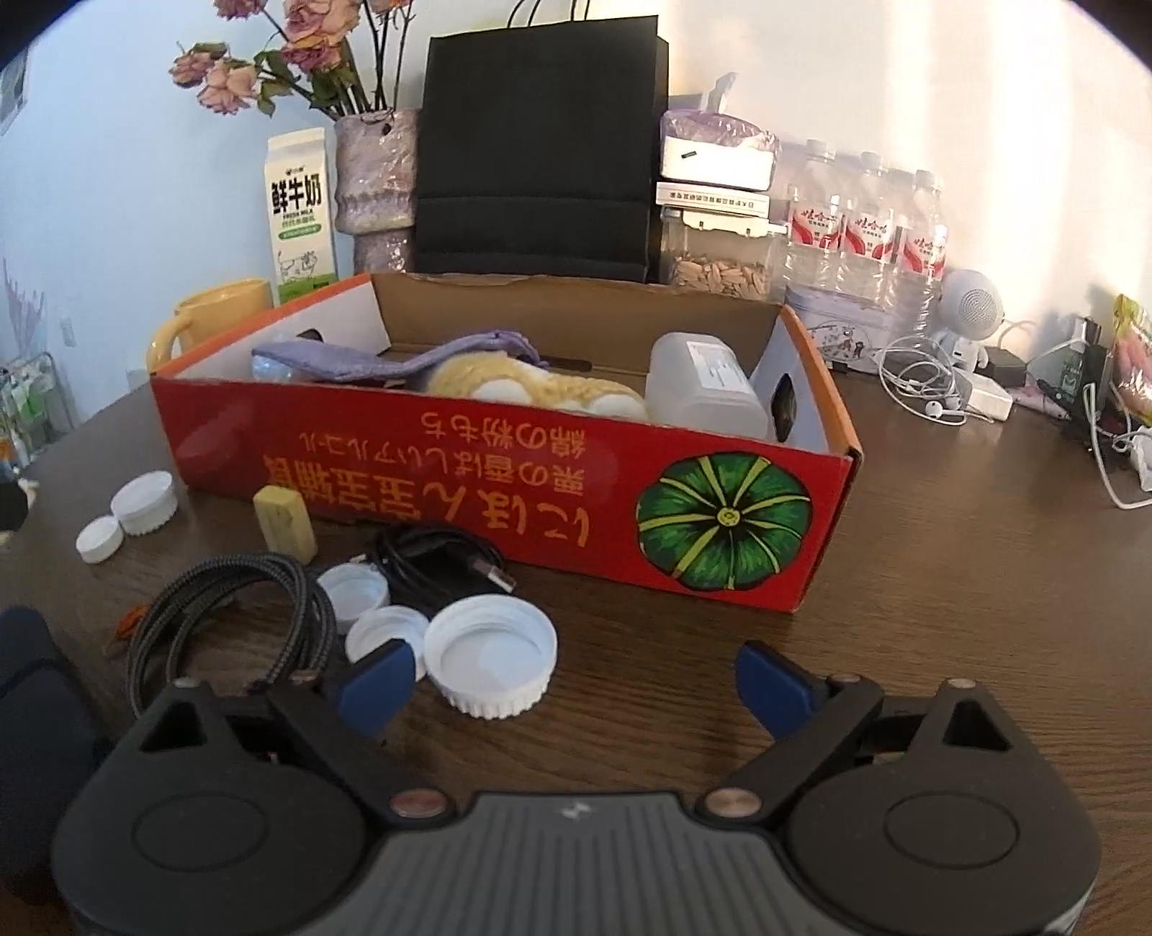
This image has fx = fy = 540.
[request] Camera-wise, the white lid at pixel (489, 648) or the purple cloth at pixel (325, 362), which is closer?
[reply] white lid
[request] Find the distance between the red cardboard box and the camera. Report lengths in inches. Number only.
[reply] 7.0
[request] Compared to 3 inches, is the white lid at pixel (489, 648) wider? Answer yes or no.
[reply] No
